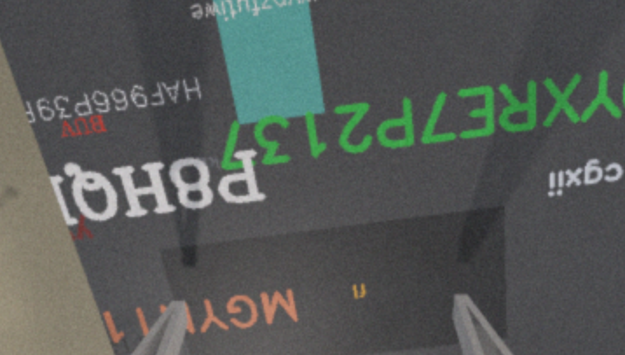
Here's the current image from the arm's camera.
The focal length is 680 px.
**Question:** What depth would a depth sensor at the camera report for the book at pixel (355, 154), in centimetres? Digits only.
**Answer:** 15.0

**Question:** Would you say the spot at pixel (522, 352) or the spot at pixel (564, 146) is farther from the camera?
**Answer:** spot at pixel (522, 352)

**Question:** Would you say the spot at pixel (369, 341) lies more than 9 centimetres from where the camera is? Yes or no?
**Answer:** yes

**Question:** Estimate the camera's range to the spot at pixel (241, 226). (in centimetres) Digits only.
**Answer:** 15.8

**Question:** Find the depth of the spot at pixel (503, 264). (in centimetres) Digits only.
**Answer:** 16.1

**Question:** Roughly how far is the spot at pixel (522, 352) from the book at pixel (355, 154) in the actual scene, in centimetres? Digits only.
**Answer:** 7.0

